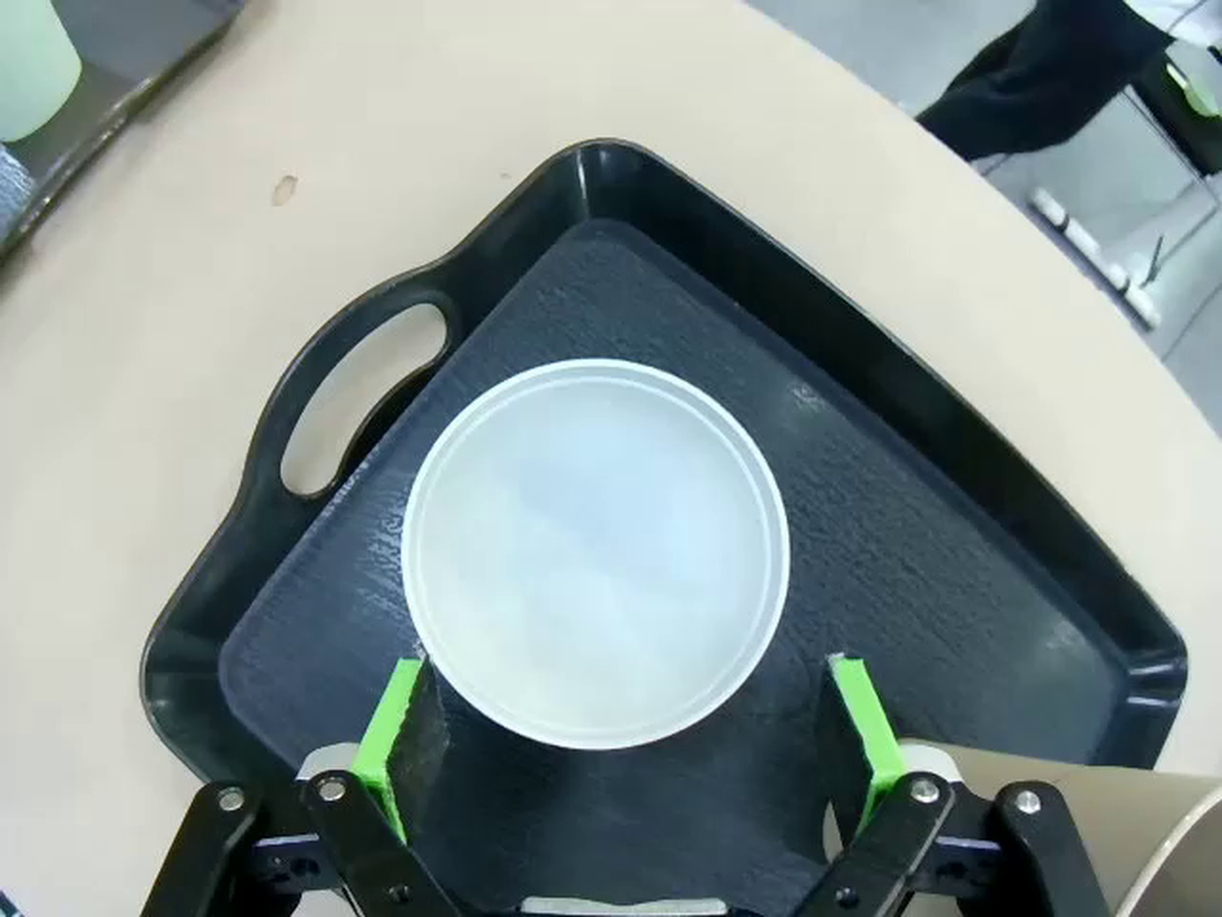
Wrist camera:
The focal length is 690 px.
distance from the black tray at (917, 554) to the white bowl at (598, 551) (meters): 0.134
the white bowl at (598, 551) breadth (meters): 0.114
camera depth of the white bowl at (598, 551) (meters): 0.242
